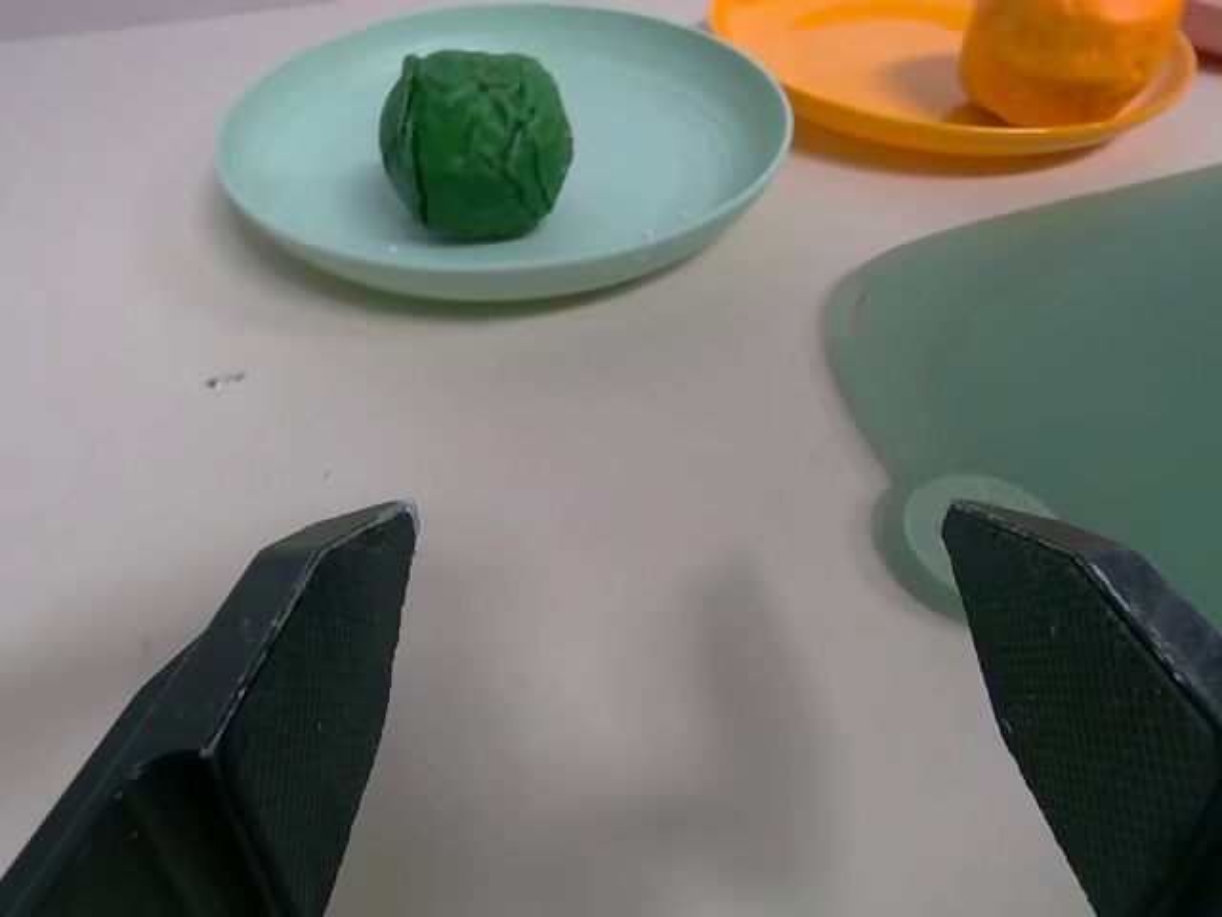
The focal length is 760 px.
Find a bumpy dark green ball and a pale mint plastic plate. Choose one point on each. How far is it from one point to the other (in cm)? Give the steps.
Bumpy dark green ball: pixel (472, 132), depth ≈ 21.8 cm
Pale mint plastic plate: pixel (680, 123), depth ≈ 29.2 cm
Offset in the image plane ≈ 7.6 cm
Depth offset = 29.2 - 21.8 = 7.4 cm
Total distance = sqrt(offset in the image plane^2 + depth offset^2) = sqrt(7.6^2 + 7.4^2) = 10.6 cm
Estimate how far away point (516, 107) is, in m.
0.22
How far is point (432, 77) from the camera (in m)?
0.22
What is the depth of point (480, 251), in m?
0.24
